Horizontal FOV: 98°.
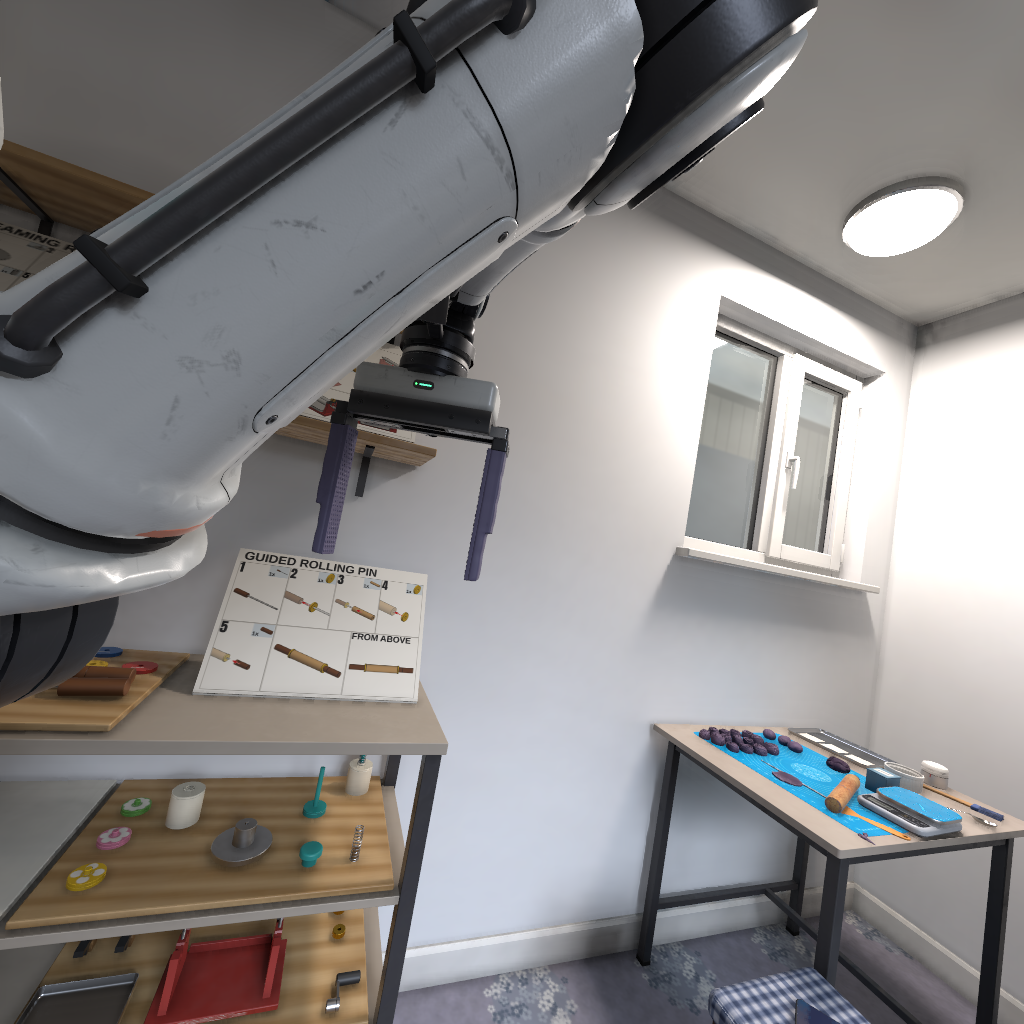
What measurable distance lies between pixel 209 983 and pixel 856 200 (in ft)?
8.39

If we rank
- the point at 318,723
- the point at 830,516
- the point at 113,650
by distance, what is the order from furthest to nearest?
the point at 830,516, the point at 113,650, the point at 318,723

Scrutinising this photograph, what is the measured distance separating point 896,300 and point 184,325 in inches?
101.21

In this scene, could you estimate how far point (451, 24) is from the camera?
3.99 inches

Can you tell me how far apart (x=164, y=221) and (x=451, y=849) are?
5.014 feet

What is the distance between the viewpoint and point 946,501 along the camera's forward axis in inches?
70.37

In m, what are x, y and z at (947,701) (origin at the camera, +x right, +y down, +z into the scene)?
(1.636, 0.712, 1.670)

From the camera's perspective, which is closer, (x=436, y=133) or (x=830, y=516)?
(x=436, y=133)

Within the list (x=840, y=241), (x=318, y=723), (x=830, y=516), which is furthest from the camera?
(x=830, y=516)

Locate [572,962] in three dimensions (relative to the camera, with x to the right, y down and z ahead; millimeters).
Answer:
(184, 1372, 1353)

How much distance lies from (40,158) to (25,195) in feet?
0.53

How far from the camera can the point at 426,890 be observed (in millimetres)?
1218

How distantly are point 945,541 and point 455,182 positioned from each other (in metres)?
2.40

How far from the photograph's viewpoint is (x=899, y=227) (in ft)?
4.62

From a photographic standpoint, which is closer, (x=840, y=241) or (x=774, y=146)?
(x=774, y=146)

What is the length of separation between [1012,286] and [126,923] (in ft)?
9.96

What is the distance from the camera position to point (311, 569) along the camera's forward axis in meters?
1.02

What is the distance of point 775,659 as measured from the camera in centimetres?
168.4

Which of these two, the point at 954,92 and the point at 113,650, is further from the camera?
the point at 954,92

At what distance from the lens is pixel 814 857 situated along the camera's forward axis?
5.755 ft

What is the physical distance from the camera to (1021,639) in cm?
152.4

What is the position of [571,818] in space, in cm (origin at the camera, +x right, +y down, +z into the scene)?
(18.4, 94.9, 137.6)

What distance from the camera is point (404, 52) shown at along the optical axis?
0.333 feet
